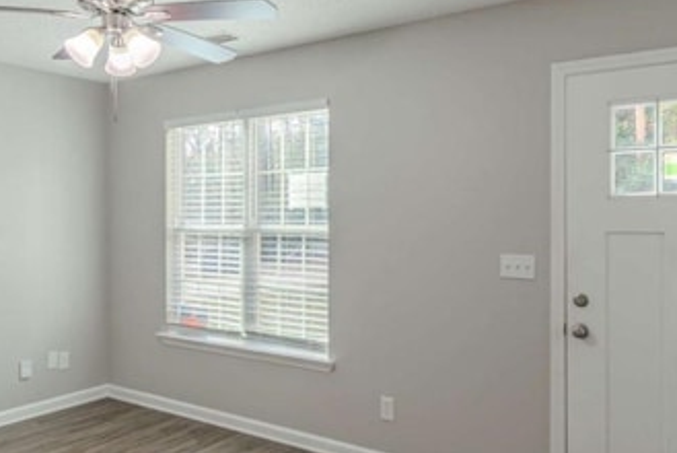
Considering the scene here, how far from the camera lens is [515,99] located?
10.3 ft

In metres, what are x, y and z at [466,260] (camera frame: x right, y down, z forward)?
(0.67, 0.18, 3.29)

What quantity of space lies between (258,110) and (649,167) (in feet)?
7.71

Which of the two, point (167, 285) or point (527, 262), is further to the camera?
point (167, 285)

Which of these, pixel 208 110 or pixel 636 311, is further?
pixel 208 110

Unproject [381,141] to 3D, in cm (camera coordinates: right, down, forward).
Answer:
(24, -49, 357)

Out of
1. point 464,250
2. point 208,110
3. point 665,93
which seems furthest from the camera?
point 208,110

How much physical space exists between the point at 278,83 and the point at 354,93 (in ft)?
1.97

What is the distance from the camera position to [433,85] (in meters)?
3.39

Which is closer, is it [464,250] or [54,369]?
[464,250]

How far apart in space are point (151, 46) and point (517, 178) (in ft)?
6.04

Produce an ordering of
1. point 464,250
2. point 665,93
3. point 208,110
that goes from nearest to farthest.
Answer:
point 665,93 < point 464,250 < point 208,110

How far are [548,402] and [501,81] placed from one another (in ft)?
5.29

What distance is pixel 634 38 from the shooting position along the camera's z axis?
2.84 meters

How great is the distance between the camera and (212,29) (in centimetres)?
348

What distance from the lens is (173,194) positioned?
181 inches

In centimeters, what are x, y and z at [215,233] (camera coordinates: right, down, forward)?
(-88, 5, 436)

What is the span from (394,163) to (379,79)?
499 mm

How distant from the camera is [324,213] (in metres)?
3.83

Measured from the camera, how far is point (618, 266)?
2867 millimetres

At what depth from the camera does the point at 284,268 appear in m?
4.03

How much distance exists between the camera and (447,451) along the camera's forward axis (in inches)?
132

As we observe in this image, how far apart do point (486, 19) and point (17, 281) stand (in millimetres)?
3572
